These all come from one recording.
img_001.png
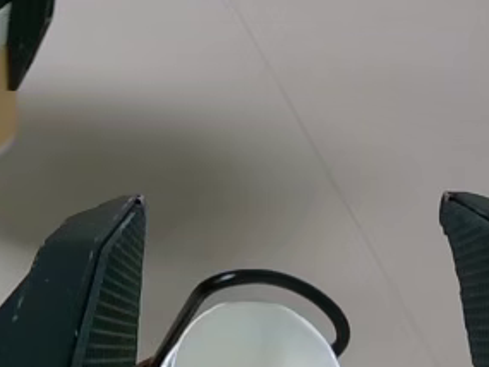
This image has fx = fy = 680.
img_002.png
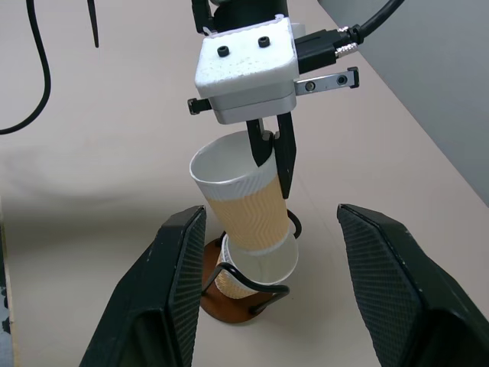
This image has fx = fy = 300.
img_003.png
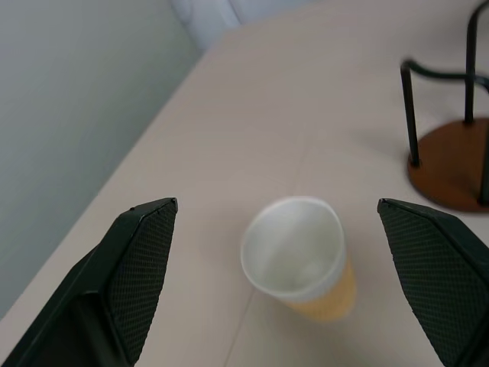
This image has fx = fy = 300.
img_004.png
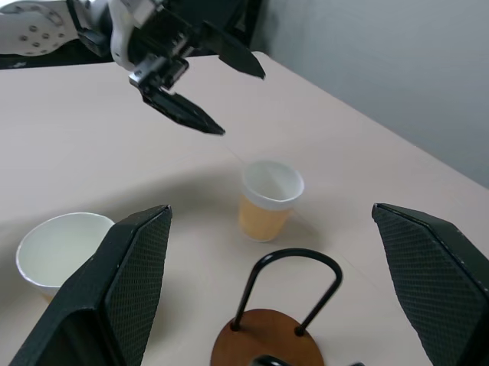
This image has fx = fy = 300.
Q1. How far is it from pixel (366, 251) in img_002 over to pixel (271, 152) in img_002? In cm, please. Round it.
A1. 15 cm.

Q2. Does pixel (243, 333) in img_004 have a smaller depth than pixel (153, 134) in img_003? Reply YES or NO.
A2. YES.

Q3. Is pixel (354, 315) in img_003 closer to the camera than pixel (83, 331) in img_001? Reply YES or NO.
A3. NO.

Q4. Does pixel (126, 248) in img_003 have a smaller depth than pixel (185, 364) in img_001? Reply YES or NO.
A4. YES.

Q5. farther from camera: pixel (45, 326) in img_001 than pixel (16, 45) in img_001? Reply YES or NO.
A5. NO.

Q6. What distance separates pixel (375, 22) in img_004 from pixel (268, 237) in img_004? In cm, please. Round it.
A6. 76 cm.

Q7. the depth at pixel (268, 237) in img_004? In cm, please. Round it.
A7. 37 cm.

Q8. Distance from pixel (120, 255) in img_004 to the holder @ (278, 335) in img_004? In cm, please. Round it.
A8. 26 cm.

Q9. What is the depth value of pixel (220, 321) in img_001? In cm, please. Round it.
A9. 29 cm.

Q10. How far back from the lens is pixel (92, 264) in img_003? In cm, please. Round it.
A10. 6 cm.

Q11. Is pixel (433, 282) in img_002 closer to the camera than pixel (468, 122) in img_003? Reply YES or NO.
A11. YES.

